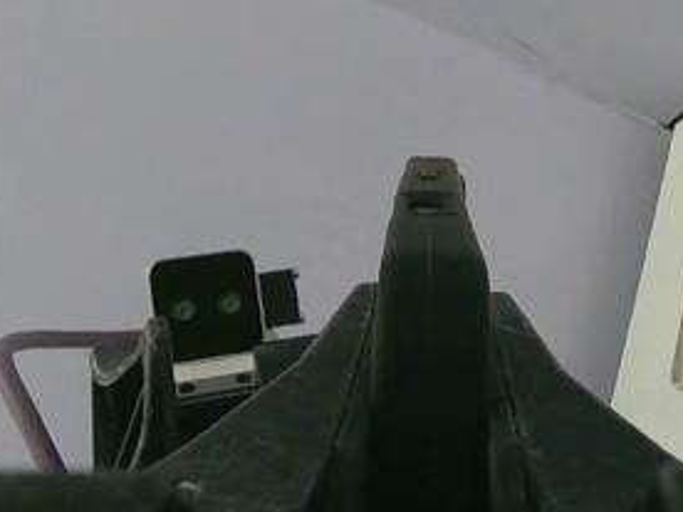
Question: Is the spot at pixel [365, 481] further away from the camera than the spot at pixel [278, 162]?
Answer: no

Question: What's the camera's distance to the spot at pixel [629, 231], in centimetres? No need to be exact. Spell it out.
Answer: ninety-one centimetres

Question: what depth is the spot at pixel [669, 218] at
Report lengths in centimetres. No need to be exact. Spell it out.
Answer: eighty-four centimetres

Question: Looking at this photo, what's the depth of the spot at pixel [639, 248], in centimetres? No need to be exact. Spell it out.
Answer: ninety-one centimetres

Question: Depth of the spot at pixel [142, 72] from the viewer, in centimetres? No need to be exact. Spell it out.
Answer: eighty-five centimetres

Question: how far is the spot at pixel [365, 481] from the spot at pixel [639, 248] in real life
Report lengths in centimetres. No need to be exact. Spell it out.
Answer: eighty-seven centimetres

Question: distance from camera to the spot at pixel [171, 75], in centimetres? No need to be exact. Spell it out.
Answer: eighty-five centimetres

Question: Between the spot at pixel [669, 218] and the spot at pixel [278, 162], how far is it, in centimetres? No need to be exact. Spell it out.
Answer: thirty-five centimetres

